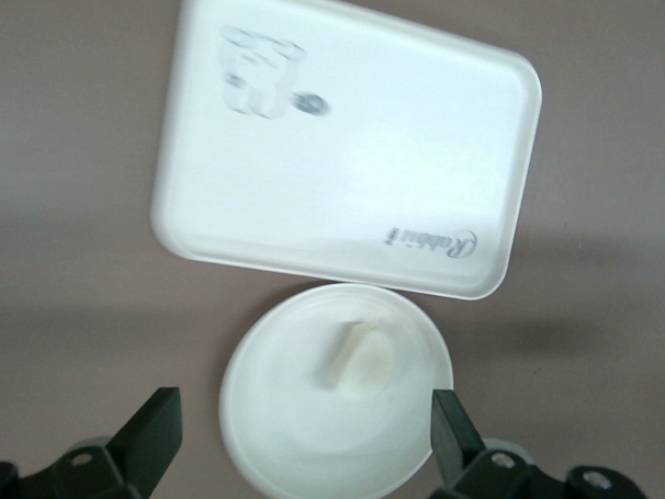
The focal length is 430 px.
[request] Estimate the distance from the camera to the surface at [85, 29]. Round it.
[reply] Estimated at 32 centimetres.
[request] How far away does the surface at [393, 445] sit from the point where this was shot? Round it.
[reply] I'd estimate 39 centimetres.
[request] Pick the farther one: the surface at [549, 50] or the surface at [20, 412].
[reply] That would be the surface at [549, 50].
